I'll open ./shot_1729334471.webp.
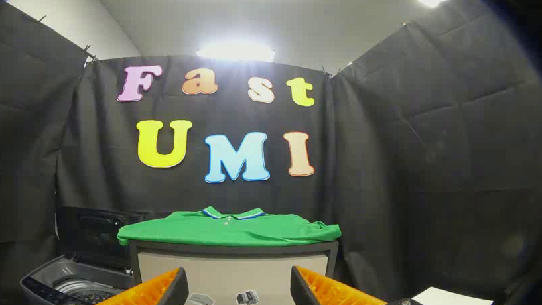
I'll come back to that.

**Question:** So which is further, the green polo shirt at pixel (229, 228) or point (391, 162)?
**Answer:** Point (391, 162)

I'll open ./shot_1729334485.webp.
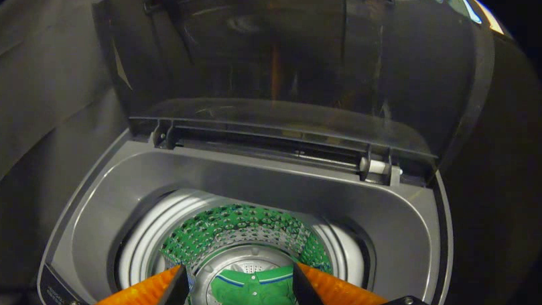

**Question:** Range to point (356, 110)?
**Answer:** 0.191 meters

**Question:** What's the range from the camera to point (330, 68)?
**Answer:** 0.173 meters

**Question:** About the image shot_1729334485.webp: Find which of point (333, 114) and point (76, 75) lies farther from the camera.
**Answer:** Point (76, 75)

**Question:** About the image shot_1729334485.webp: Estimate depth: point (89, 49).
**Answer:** 0.332 meters

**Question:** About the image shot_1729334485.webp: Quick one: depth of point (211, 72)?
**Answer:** 0.205 meters

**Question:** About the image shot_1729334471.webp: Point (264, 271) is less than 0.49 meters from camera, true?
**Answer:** Yes

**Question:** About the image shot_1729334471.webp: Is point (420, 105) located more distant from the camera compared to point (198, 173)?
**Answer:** No

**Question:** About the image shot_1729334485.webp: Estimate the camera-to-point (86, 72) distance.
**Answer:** 0.335 meters

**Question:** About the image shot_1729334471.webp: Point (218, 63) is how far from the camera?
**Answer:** 1.322 meters

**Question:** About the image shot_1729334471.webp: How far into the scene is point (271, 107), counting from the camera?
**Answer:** 1.299 meters

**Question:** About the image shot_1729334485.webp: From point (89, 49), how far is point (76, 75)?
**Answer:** 0.094 meters

